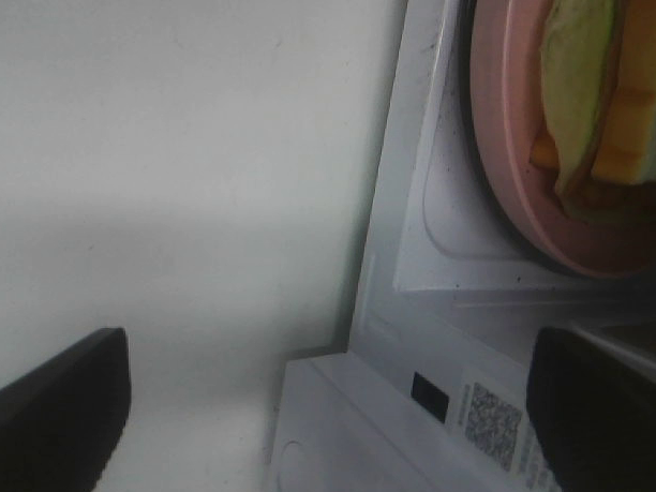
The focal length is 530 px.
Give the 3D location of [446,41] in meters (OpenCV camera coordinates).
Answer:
(0.052, -0.090, 0.233)

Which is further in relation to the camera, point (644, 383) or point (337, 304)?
point (337, 304)

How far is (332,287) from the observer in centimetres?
29.4

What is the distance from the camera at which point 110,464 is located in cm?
25.8

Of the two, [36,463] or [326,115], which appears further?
[326,115]

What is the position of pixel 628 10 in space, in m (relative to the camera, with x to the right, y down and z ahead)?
(0.130, -0.102, 0.230)

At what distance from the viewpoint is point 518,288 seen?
29.7cm

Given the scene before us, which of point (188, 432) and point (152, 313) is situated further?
point (188, 432)

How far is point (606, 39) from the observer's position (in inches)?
9.32

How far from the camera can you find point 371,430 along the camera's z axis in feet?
0.672

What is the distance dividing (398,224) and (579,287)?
0.142 meters

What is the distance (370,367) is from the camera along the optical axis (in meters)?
0.261

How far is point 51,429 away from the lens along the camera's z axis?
0.293 ft

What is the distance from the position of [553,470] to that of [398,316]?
134 mm

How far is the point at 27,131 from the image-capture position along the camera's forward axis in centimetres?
21.0

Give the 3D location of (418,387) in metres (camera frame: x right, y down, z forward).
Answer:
(0.038, 0.060, 0.228)

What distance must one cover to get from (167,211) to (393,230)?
104 mm

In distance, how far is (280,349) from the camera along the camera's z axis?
0.288 meters

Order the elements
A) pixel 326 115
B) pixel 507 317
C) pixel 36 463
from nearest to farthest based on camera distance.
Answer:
pixel 36 463 → pixel 507 317 → pixel 326 115

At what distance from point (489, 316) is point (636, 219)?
116 millimetres

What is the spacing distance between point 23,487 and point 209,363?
19.1cm

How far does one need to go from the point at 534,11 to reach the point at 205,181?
0.544ft

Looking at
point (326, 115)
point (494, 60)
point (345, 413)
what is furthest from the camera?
point (326, 115)
